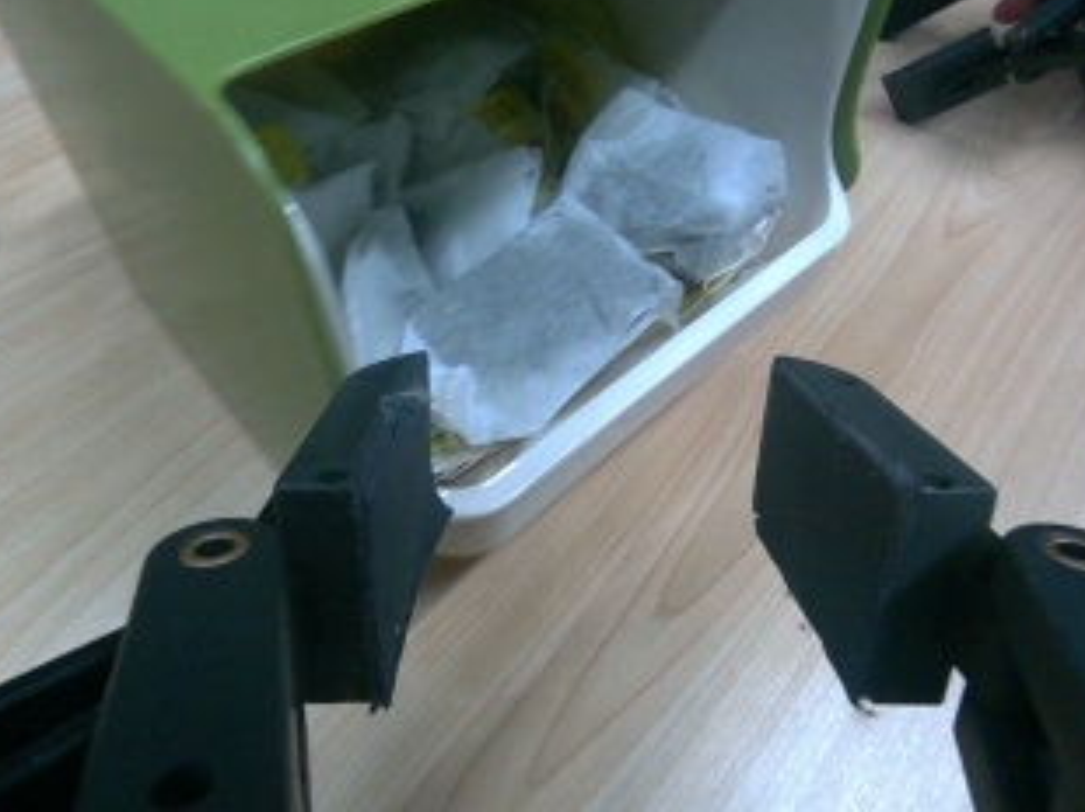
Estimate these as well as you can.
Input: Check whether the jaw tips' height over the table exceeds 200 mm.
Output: No.
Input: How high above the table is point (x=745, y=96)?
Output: 74 mm.
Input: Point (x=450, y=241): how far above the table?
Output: 57 mm.
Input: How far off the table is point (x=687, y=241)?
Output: 61 mm.
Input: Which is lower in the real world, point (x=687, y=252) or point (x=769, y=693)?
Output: Point (x=769, y=693).
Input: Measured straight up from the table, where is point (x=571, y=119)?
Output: 63 mm.
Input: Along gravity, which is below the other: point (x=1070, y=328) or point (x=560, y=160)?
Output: Point (x=1070, y=328).
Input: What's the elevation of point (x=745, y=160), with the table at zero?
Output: 69 mm.
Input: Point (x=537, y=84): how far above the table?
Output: 65 mm.
